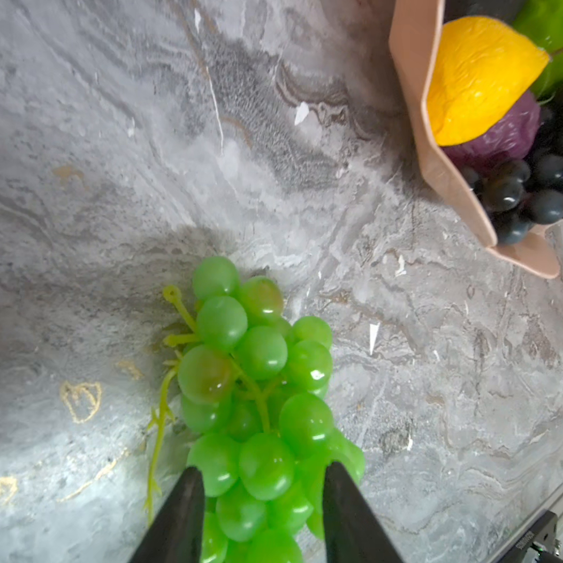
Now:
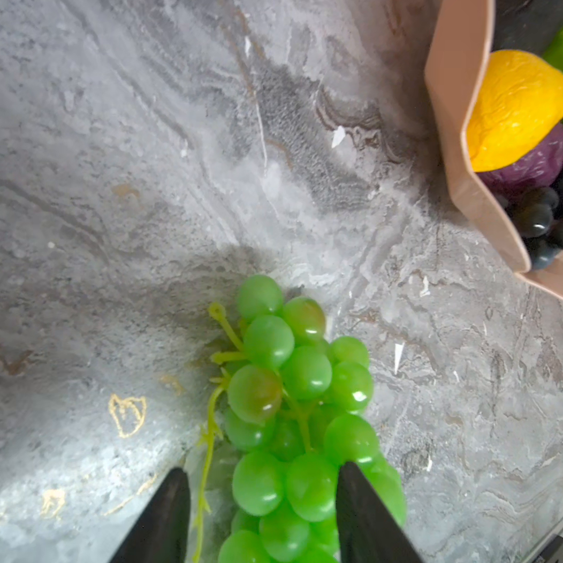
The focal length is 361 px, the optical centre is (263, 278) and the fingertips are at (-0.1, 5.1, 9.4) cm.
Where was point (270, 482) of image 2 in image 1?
[224, 462]
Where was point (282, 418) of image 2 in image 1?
[239, 399]
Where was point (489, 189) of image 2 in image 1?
[454, 162]
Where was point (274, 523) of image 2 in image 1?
[229, 503]
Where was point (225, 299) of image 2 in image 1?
[183, 282]
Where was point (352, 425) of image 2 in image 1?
[307, 404]
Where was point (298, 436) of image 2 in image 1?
[256, 416]
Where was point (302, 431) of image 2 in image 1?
[260, 412]
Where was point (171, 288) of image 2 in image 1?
[123, 272]
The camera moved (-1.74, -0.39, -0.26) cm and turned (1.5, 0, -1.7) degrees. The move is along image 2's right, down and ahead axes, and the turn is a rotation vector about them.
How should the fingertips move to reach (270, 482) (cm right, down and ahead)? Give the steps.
In image 1: (224, 462)
Lens distortion: small
Corrected for the turn = (224, 462) rotated by (-1.5, 0, 1.7) degrees = (218, 473)
Shift in x = 218 - 270 = -52 px
Pixels from centre = 218 - 263 = -45 px
Depth = (focal length × move right - pixels from centre × move ahead) / shift = (361 × (-1.74) - (-45) × (-0.26)) / (-52) = (-628.14 - 11.7) / (-52) = -639.84 / (-52) = 12.3 cm
Right of the camera ≈ 0.3 cm
Down from the camera ≈ 6.5 cm
From the fingertips = (right, down, depth) - fingertips = (0.3, 6.5, 12.3) - (-0.1, 5.1, 9.4) = (0.4, 1.4, 2.9) cm
Would closing now pinch that exact spot? no
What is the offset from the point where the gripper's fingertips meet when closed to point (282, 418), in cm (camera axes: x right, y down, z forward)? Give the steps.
In image 1: (239, 399)
Lens distortion: small
Corrected for the turn = (239, 399) rotated by (-1.5, 0, 1.7) degrees = (235, 409)
Shift in x = 235 - 282 = -47 px
Pixels from centre = 235 - 263 = -28 px
Depth = (focal length × move right - pixels from centre × move ahead) / shift = (361 × (-1.74) - (-28) × (-0.26)) / (-47) = (-628.14 - 7.28) / (-47) = -635.42 / (-47) = 13.5 cm
Right of the camera ≈ 0.7 cm
Down from the camera ≈ 4.9 cm
From the fingertips = (right, down, depth) - fingertips = (0.7, 4.9, 13.5) - (-0.1, 5.1, 9.4) = (0.8, -0.2, 4.1) cm
Would closing now pinch that exact spot? no
